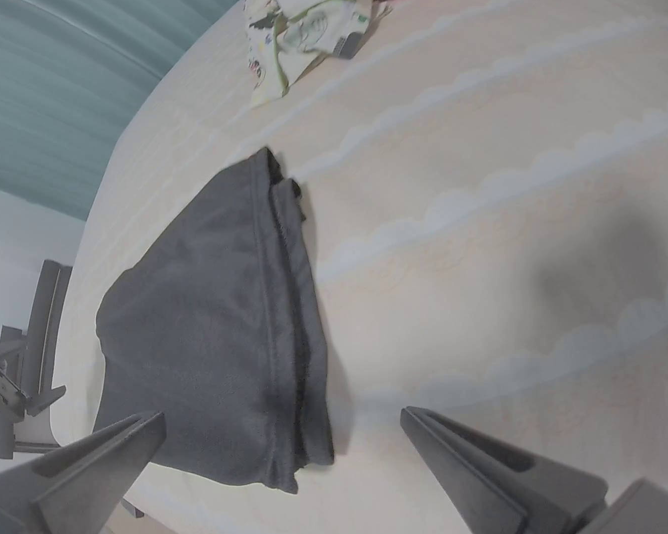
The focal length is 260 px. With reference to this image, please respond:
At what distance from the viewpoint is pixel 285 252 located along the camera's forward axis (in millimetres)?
149

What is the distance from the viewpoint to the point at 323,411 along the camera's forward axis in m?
0.11

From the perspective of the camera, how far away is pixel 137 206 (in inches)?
14.45

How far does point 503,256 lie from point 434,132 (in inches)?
3.15

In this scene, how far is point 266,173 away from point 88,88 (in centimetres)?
184.0

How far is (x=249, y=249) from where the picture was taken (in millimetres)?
157

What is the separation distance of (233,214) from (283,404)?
0.13 meters

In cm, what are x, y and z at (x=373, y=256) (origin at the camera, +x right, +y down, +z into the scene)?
(2.0, -0.5, 13.5)

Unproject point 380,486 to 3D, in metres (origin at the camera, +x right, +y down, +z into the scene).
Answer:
(0.026, 0.096, 0.093)

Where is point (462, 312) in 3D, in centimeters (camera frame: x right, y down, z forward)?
(5.5, 1.8, 10.7)

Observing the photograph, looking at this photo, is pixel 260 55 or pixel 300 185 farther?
pixel 260 55

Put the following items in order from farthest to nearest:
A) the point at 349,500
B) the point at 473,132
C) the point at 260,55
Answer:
1. the point at 260,55
2. the point at 473,132
3. the point at 349,500

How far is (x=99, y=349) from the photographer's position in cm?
29.2

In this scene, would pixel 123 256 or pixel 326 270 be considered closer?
pixel 326 270

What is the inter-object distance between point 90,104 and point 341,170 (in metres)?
1.93

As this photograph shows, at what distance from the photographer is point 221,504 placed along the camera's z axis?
0.392ft

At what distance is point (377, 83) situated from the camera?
0.17m

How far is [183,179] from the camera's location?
0.945 feet

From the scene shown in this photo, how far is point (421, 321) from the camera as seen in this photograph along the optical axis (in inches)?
4.47

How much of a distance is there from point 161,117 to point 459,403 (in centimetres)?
76.6

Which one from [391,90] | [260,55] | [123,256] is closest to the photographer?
[391,90]

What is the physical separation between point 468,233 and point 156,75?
1.79 m

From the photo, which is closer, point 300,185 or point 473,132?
point 473,132
